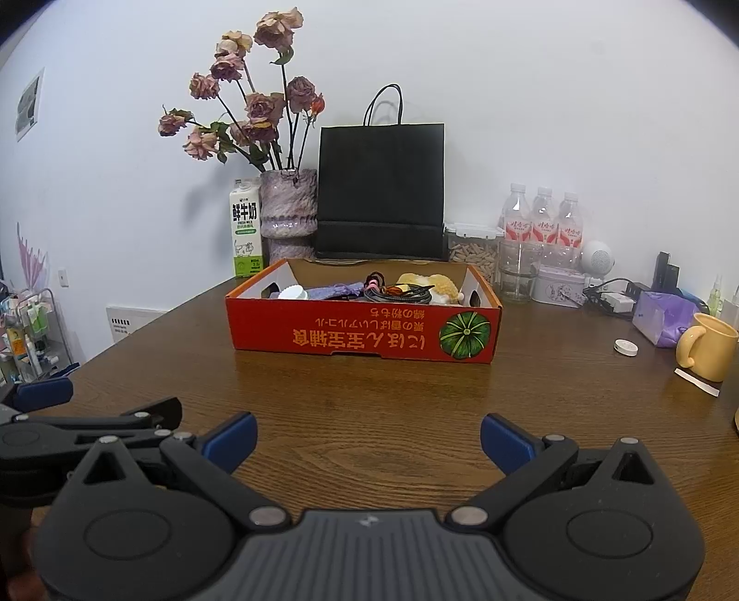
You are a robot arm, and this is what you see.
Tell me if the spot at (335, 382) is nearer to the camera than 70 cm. Yes
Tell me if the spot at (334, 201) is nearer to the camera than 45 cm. No
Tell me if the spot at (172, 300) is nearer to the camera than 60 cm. No
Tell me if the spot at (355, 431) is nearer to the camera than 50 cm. Yes
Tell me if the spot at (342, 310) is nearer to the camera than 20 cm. No
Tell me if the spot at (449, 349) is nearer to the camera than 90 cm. Yes
